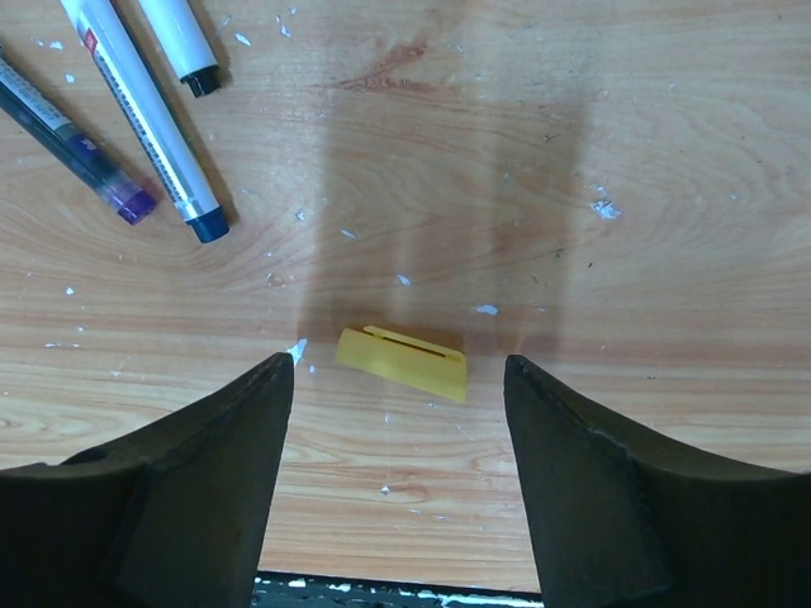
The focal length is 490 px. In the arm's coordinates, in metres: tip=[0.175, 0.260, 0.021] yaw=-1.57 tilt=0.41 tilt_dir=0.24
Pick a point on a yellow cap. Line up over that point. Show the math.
Yellow cap: at (412, 361)
Spot straight below the gripper: (382, 358)
Offset right in the image: about 0.010 m
Offset up in the image: about -0.001 m
Image right, in the arm's axes = (cos(yaw), sin(yaw)) = (cos(-1.57), sin(-1.57)) = (0.001, -1.000)
Image up, in the arm's axes = (-sin(yaw), cos(yaw)) = (1.000, 0.001)
Move = offset right * image right + offset up * image up = 0.010 * (0.001, -1.000) + (-0.001) * (1.000, 0.001) = (-0.001, -0.010) m
New position = tip + move = (0.175, 0.260) + (-0.001, -0.010) = (0.174, 0.250) m
Length of the move = sqrt((-0.001)^2 + (-0.010)^2) = 0.010 m
Lined up already (within 0.02 m)? 0.010 < 0.02, so yes
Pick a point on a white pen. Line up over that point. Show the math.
White pen: at (128, 70)
Spot straight below the gripper: (382, 358)
Offset right in the image: about -0.060 m
Offset up in the image: about 0.081 m
Image right, in the arm's axes = (cos(yaw), sin(yaw)) = (cos(-1.57), sin(-1.57)) = (0.001, -1.000)
Image up, in the arm's axes = (-sin(yaw), cos(yaw)) = (1.000, 0.001)
Move = offset right * image right + offset up * image up = -0.060 * (0.001, -1.000) + 0.081 * (1.000, 0.001) = (0.081, 0.060) m
New position = tip + move = (0.175, 0.260) + (0.081, 0.060) = (0.256, 0.320) m
Length of the move = sqrt(0.081^2 + 0.060^2) = 0.101 m
Lined up already (within 0.02 m)? 0.101 >= 0.02, so no
